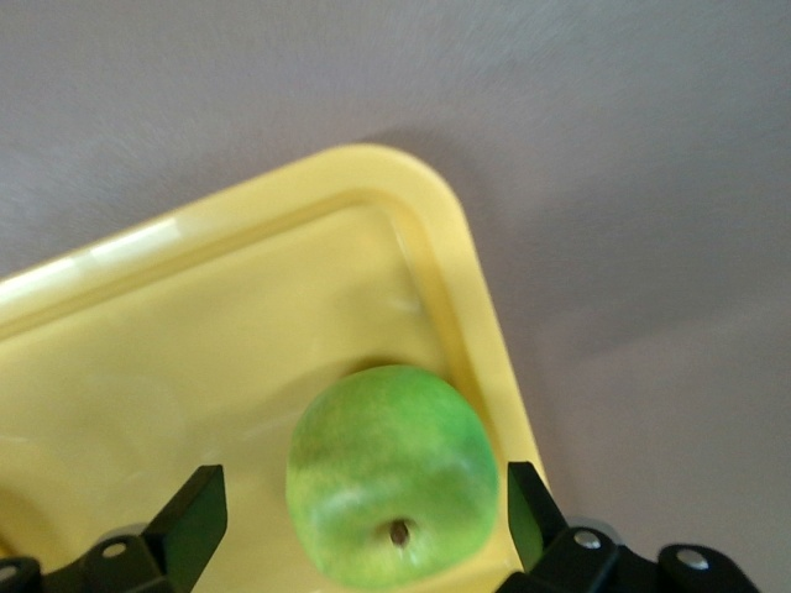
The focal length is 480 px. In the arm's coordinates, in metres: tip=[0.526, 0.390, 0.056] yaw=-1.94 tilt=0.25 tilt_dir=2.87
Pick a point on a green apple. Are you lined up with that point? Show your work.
Green apple: pixel (393, 476)
Spot straight below the gripper: (366, 472)
Error right in the picture ≈ 0.008 m
Error up in the picture ≈ 0.003 m
Picture right, in the arm's axes = (cos(yaw), sin(yaw)) = (cos(-1.94), sin(-1.94)) = (-0.361, -0.933)
Picture up, in the arm's axes = (-sin(yaw), cos(yaw)) = (0.933, -0.361)
Move = error right × picture right + error up × picture up = 0.008 × (-0.361, -0.933) + 0.003 × (0.933, -0.361) = (0.000, -0.009) m
New position = tip + move = (0.526, 0.390) + (0.000, -0.009) = (0.526, 0.381) m
Length of the move = √(0.000² + (-0.009)²) = 0.009 m
Lined up (within 0.02 m)? 0.009 < 0.02, so yes
